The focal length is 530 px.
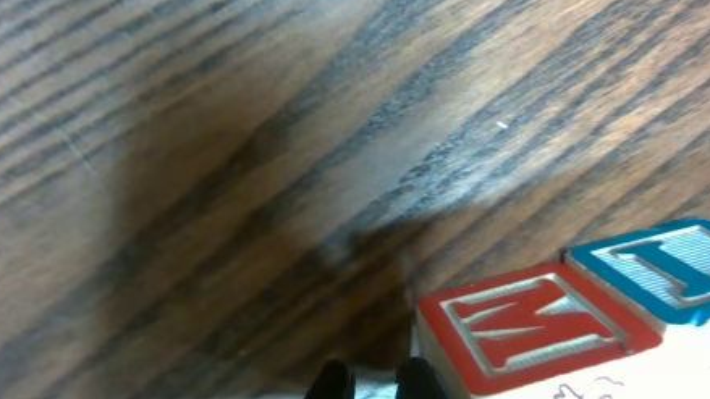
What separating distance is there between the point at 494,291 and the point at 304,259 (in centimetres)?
3.4

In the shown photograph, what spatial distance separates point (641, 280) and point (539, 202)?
0.070 feet

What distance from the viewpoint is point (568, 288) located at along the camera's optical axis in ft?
0.294

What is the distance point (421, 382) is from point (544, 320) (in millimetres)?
22

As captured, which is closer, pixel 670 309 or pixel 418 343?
pixel 670 309

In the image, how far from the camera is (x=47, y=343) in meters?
0.089

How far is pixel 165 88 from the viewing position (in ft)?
0.263

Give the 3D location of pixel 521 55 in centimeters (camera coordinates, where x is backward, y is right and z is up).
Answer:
(-8.7, 2.8, 2.4)

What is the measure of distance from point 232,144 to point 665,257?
0.251 feet

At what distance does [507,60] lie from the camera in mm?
87

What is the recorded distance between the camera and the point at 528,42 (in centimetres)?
8.7

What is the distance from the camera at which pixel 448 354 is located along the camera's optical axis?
0.080 meters

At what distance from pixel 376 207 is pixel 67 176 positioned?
4.9cm

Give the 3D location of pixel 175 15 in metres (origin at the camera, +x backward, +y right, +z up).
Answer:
(-0.077, -0.026, 0.027)

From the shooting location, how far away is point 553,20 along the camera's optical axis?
8.6cm

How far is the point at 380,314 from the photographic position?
0.097 metres

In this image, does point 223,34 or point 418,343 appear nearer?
point 223,34

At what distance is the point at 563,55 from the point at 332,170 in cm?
4.4

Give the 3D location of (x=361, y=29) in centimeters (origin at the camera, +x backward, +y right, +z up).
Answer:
(-8.2, 0.1, 2.6)

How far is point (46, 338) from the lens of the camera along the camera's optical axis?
0.088 metres
